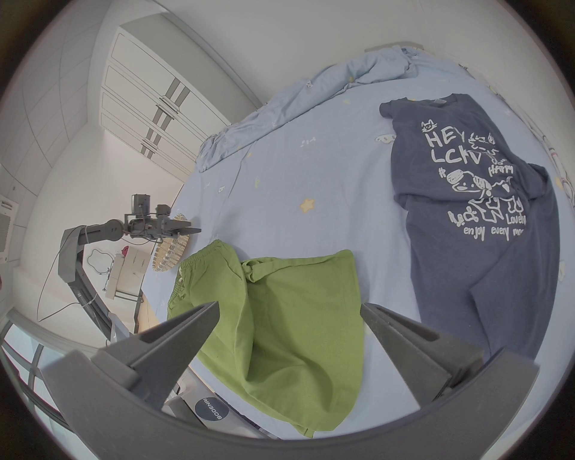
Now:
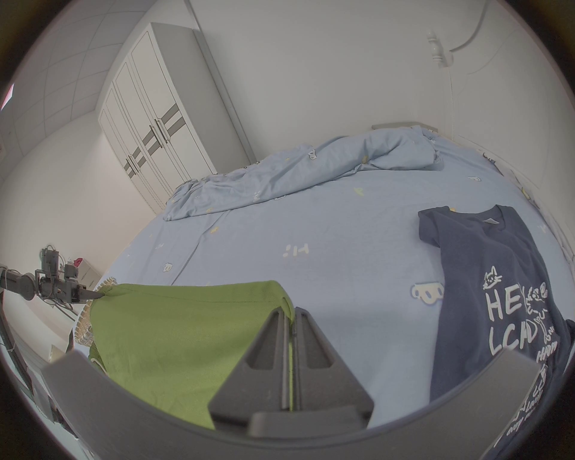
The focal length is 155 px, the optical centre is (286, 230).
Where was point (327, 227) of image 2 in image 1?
[325, 125]
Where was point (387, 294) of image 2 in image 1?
[360, 144]
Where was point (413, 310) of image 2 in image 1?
[375, 147]
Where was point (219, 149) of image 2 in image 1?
[226, 104]
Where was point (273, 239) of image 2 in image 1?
[293, 141]
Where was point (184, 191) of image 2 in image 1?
[209, 146]
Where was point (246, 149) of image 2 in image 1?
[250, 97]
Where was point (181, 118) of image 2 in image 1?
[185, 87]
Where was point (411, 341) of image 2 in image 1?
[375, 159]
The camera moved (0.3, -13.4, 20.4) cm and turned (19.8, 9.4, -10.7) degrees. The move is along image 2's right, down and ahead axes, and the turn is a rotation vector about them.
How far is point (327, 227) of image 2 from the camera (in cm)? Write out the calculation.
Same point in image 1: (325, 125)
Lens distortion: too large to triangulate
Depth ~ 31.4 cm
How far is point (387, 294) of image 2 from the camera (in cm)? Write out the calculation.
Same point in image 1: (360, 144)
Lens distortion: too large to triangulate
Depth ~ 17.5 cm
